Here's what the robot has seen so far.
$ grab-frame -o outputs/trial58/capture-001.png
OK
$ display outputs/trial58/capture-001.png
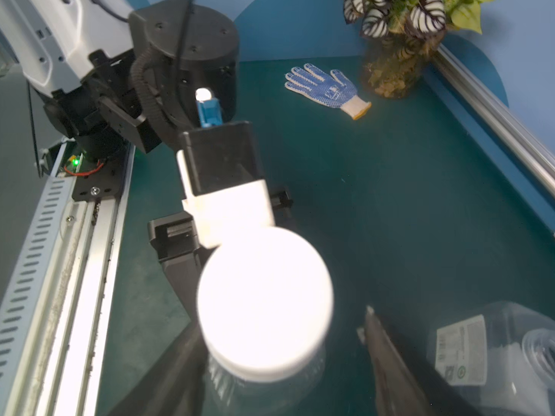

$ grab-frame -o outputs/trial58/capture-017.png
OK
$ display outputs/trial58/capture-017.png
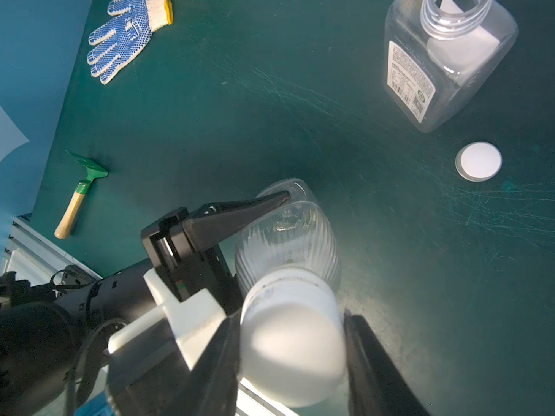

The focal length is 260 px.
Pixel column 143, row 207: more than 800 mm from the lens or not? No.
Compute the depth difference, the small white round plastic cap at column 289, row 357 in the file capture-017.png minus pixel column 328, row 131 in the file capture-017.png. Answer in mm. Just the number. -254
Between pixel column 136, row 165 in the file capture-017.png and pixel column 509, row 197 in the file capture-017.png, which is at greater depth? pixel column 136, row 165 in the file capture-017.png
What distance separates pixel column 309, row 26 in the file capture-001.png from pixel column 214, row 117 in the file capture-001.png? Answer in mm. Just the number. 670
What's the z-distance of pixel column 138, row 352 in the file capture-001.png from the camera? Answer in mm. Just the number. 330
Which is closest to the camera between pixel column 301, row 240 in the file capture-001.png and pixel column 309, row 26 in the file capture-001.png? pixel column 301, row 240 in the file capture-001.png
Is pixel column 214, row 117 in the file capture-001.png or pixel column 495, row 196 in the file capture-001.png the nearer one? pixel column 214, row 117 in the file capture-001.png
